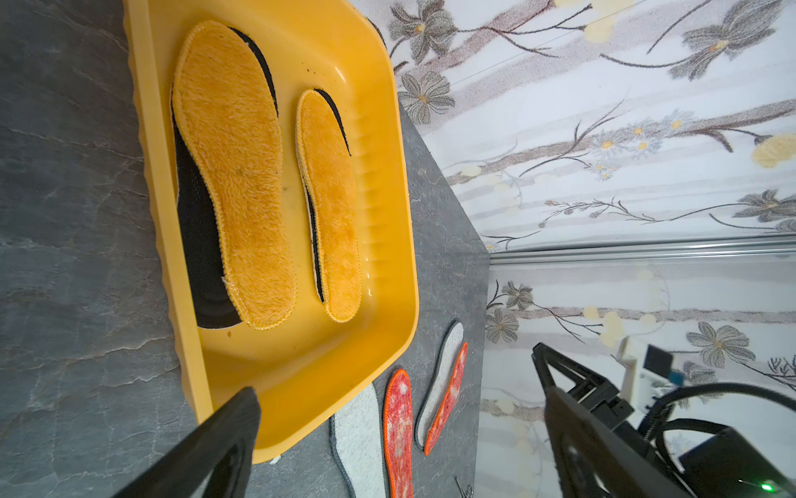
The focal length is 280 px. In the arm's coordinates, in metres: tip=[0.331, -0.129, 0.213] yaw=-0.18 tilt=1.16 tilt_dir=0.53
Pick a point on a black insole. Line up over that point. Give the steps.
Black insole: pixel (217, 313)
Going straight down, the gripper lands at: (159, 351)
Error right in the image ≈ 0.026 m
Error up in the image ≈ 0.023 m
Image right, in the arm's axes = (cos(yaw), sin(yaw)) = (cos(-0.18), sin(-0.18)) = (0.984, -0.179)
Image up, in the arm's axes = (-sin(yaw), cos(yaw)) = (0.179, 0.984)
Move = error right · image right + error up · image up = 0.026 · (0.984, -0.179) + 0.023 · (0.179, 0.984) = (0.030, 0.018) m
Target = tip + move = (0.331, -0.129) + (0.030, 0.018) = (0.361, -0.111) m
Length of the move = √(0.030² + 0.018²) = 0.035 m
Lined up to begin with (within 0.02 m)? 0.035 ≥ 0.02, so no
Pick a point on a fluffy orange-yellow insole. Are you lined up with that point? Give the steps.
Fluffy orange-yellow insole: pixel (222, 102)
Going straight down, the gripper lands at: (159, 351)
Error right in the image ≈ 0.007 m
Error up in the image ≈ 0.171 m
Image right, in the arm's axes = (cos(yaw), sin(yaw)) = (cos(-0.18), sin(-0.18)) = (0.984, -0.179)
Image up, in the arm's axes = (-sin(yaw), cos(yaw)) = (0.179, 0.984)
Move = error right · image right + error up · image up = 0.007 · (0.984, -0.179) + 0.171 · (0.179, 0.984) = (0.037, 0.167) m
Target = tip + move = (0.331, -0.129) + (0.037, 0.167) = (0.368, 0.038) m
Length of the move = √(0.037² + 0.167²) = 0.171 m
Lined up (within 0.02 m)? 0.171 ≥ 0.02, so no
